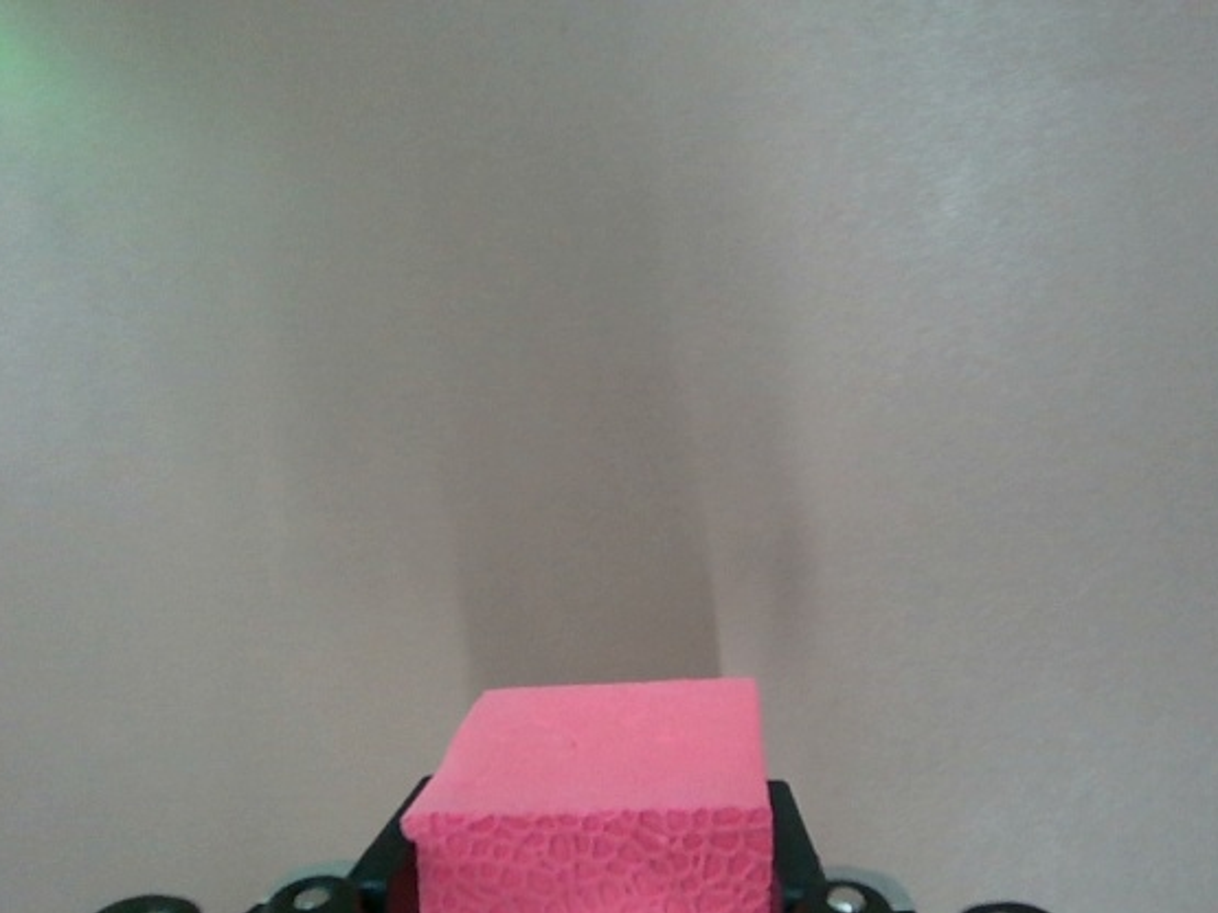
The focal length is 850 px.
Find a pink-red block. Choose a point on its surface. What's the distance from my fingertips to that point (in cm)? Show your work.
Where the fingertips would meet: at (603, 857), depth ≈ 16.4 cm
Pink-red block: at (589, 828), depth ≈ 12.6 cm
Forward = object depth - fingertip depth = 12.6 - 16.4 = -3.8 cm
Right of the fingertips ≈ 0.0 cm
Down from the fingertips ≈ -1.9 cm
Total distance = sqrt(forward^2 + right^2 + down^2) = sqrt((-3.8)^2 + 0.0^2 + (-1.9)^2) = 4.2 cm
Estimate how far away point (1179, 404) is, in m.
0.213
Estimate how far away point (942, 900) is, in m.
0.221
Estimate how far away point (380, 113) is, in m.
0.253
